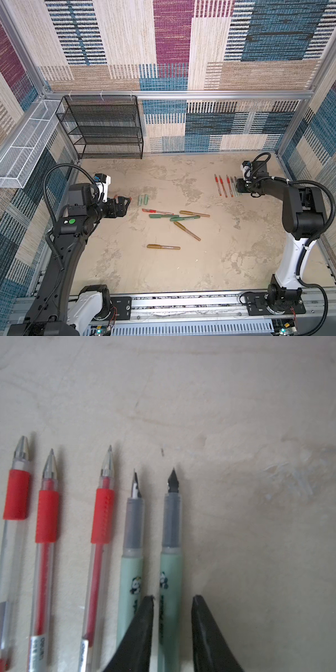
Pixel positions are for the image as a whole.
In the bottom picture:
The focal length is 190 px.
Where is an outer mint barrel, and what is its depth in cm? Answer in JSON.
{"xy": [170, 566], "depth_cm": 9.9}
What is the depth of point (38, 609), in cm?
11.0
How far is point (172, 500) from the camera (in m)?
0.10
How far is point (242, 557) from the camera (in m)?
0.10
